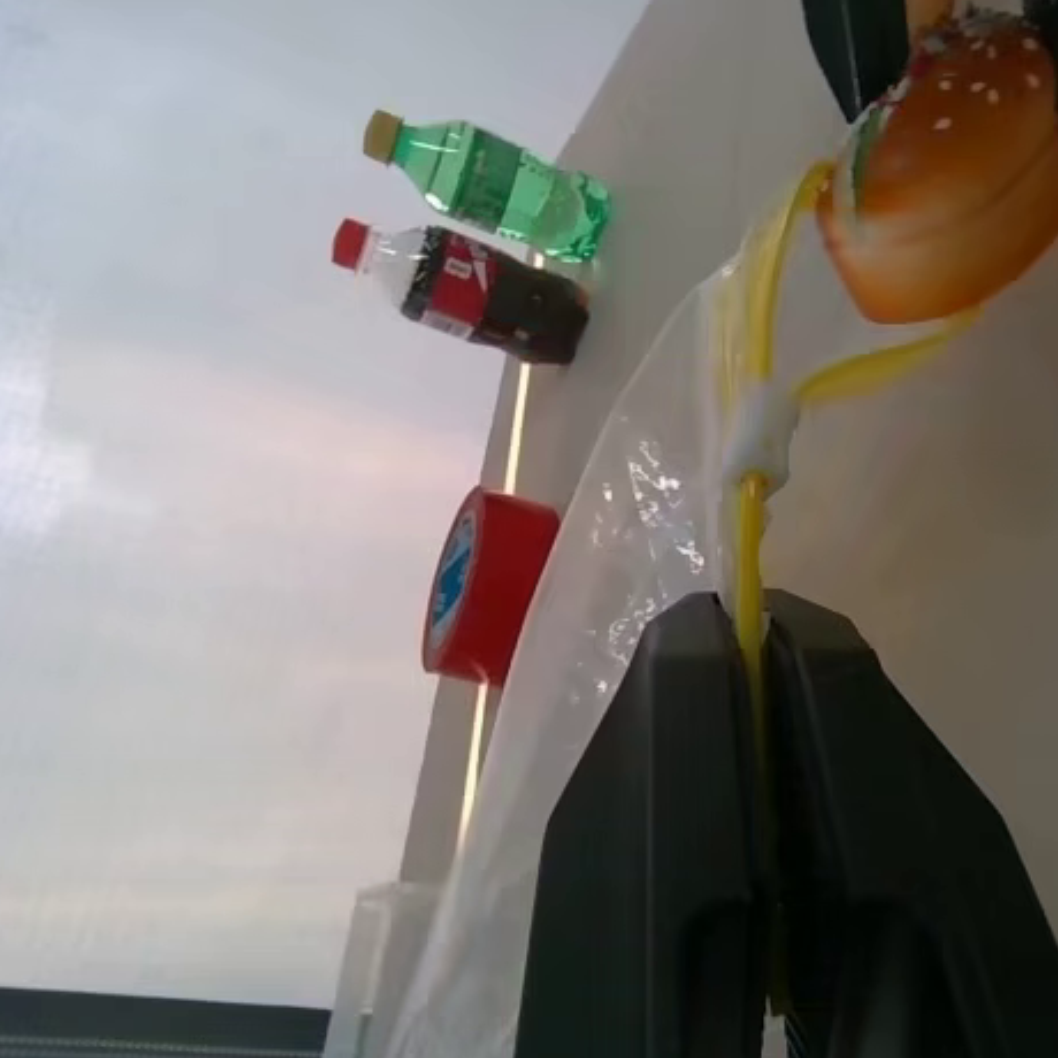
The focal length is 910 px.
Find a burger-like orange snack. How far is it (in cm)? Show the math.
Pixel: (948, 194)
Edges: (864, 314), (1046, 48)
Size in pixels = sqrt((1046 - 864)**2 + (314 - 48)**2) = 322 px
True size ~ 4.3 cm
Distance = focal length * true size / size in pixels = 910 * 4.3 / 322 = 12.2 cm
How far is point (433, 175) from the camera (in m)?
0.581
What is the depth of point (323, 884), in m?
0.836
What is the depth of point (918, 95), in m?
0.125
